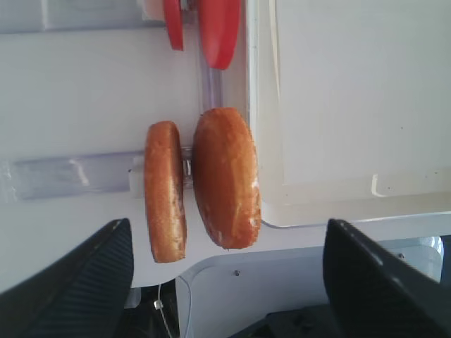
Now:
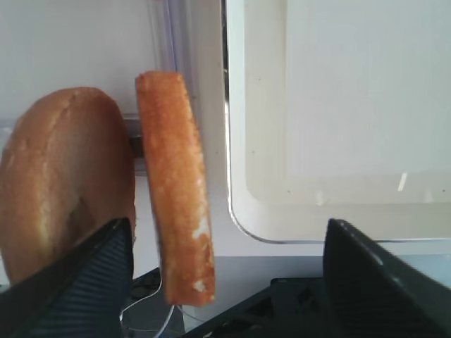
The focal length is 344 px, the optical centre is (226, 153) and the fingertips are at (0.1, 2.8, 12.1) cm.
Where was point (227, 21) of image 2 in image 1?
[249, 80]
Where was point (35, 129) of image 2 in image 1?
[161, 136]
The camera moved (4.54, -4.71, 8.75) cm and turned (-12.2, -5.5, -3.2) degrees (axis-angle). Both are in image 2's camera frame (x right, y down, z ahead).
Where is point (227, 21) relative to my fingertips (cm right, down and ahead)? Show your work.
In image 1: (249, 80)
Lens distortion: small
With the camera's turn undone = (249, 80) rotated by (12.2, 5.5, 3.2) degrees = (292, 0)
Parallax in x = 292 - 227 = 65 px
Pixels from centre = 292 - 226 = 66 px
Depth = (focal length * move right - pixels from centre * move ahead) / parallax = (344 * 4.54 - 66 * 8.75) / 65 = (1561.76 - 577.5) / 65 = 984.26 / 65 = 15.1 cm
Right of the camera = (x - centre x) * depth / focal length = (227 - 226) * 15.1 / 344 = 0.0 cm
Down from the camera = (y - centre y) * depth / focal length = (21 - 153) * 15.1 / 344 = -5.8 cm
From the fingertips = (right, down, depth) - fingertips = (0.0, -5.8, 15.1) - (0.1, 2.8, 12.1) = (-0.1, -8.6, 3.0) cm
Between the fingers? no
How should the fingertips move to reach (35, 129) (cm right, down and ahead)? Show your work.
In image 1: (161, 136)
Lens distortion: small
With the camera's turn undone = (161, 136) rotated by (12.2, 5.5, 3.2) degrees = (196, 59)
Parallax in x = 196 - 35 = 161 px
Pixels from centre = 196 - 226 = -30 px
Depth = (focal length * move right - pixels from centre * move ahead) / parallax = (344 * 4.54 - (-30) * 8.75) / 161 = (1561.76 - (-262.5)) / 161 = 1824.26 / 161 = 11.3 cm
Right of the camera = (x - centre x) * depth / focal length = (35 - 226) * 11.3 / 344 = -6.3 cm
Down from the camera = (y - centre y) * depth / focal length = (129 - 153) * 11.3 / 344 = -0.8 cm
From the fingertips = (right, down, depth) - fingertips = (-6.3, -0.8, 11.3) - (0.1, 2.8, 12.1) = (-6.4, -3.6, -0.8) cm
Between the fingers? no
